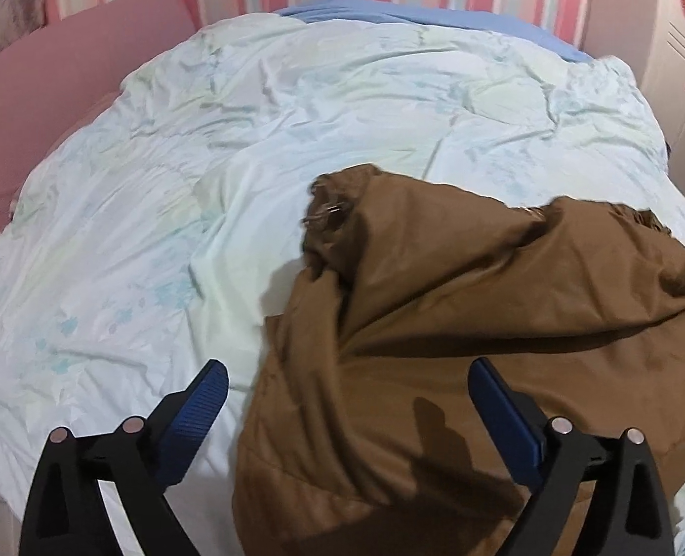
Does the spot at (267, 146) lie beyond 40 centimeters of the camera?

yep

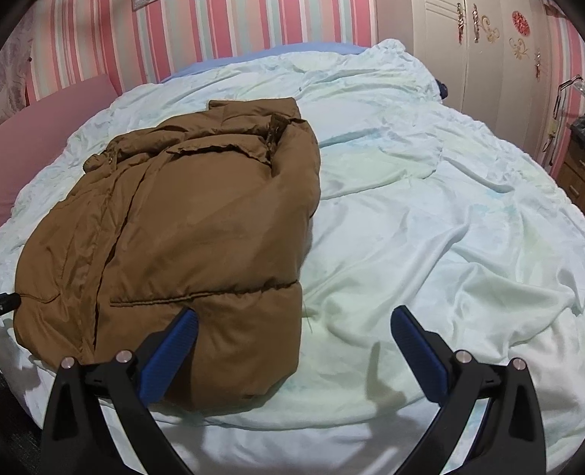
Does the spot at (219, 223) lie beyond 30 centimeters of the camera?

nope

